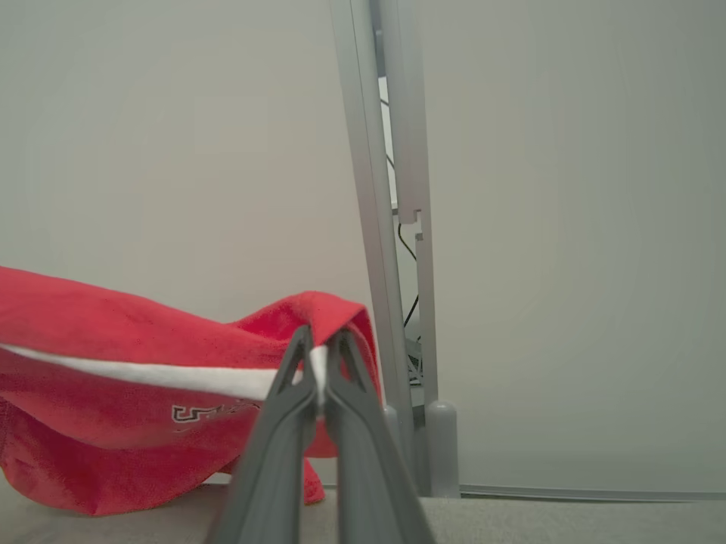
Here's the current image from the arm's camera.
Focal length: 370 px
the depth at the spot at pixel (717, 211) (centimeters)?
Maybe 37.1 centimeters.
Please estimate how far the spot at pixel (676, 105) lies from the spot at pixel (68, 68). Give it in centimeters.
Around 59.8 centimeters.
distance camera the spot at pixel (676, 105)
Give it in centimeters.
Somewhere near 34.6 centimeters.
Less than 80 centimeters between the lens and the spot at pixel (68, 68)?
yep
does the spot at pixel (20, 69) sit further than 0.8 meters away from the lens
nope
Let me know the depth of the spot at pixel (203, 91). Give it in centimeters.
Depth: 38.7 centimeters.
